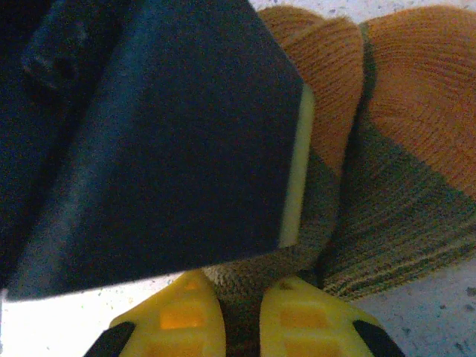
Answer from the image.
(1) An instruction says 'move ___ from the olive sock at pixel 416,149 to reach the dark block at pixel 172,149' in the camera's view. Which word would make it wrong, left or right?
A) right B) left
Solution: A)
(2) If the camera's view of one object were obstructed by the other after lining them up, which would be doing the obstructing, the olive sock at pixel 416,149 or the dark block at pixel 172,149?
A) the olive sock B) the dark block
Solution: B)
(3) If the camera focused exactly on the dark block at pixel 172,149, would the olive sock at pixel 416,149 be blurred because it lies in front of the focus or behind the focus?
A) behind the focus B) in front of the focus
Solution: A)
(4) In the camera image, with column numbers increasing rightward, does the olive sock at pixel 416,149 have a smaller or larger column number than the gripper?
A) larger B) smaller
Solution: A)
